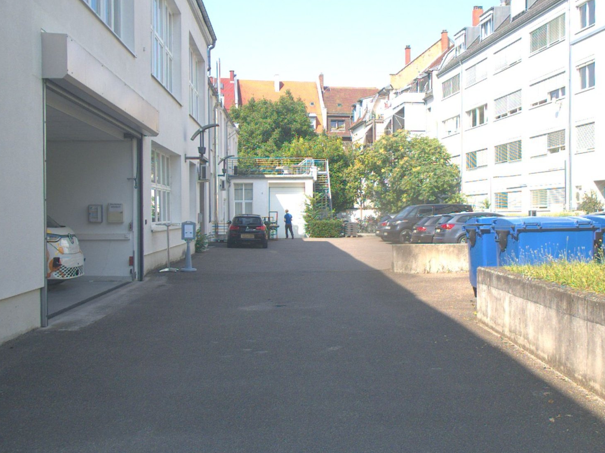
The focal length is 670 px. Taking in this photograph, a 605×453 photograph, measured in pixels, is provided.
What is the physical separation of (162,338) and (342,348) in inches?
95.9

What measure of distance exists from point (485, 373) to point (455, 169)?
46.7 m

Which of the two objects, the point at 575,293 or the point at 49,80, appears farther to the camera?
the point at 49,80

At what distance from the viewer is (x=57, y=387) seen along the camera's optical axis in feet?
20.6

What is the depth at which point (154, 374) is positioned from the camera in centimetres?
672

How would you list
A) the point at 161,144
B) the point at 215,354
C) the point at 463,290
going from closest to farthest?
the point at 215,354
the point at 463,290
the point at 161,144

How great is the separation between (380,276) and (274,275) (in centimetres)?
254

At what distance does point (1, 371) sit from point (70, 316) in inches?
151

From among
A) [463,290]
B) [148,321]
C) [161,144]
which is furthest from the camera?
[161,144]

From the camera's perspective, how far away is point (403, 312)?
10.1 metres

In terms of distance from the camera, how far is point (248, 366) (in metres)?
6.87

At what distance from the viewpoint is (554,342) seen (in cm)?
651

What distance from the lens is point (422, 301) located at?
11449mm

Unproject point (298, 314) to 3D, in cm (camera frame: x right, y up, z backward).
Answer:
(-6, -132, -1057)

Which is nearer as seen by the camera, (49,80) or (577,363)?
(577,363)

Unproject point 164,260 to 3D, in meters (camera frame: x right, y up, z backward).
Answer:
(-3.71, -0.87, -18.00)

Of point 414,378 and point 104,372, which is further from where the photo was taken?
point 104,372

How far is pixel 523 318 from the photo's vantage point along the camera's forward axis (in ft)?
24.2

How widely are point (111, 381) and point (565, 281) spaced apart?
15.2 ft

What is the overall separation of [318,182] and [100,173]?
40.9 m

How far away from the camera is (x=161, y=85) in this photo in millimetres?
19348

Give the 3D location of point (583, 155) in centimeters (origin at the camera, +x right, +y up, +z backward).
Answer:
(1482, 360, -3472)

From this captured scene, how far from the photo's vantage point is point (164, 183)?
20.9 m
